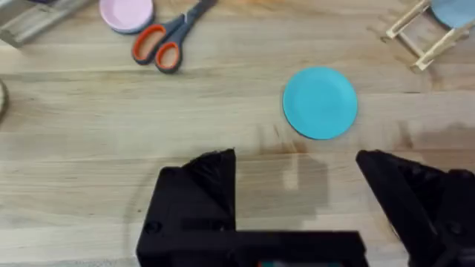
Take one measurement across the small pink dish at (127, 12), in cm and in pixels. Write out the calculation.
Actual size ≈ 7.8 cm
Opposite edges: (102, 17), (153, 17)
Size in pixels = 153 - 102 = 51 px
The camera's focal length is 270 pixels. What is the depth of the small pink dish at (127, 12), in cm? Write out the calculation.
Depth = focal length * actual size / size in pixels = 270 * 7.8 / 51 = 41.3 cm
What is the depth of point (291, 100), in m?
0.415
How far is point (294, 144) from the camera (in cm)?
41.1
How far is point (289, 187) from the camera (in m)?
0.401
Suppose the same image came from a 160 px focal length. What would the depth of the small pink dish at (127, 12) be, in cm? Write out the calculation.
Depth = focal length * actual size / size in pixels = 160 * 7.8 / 51 = 24.5 cm
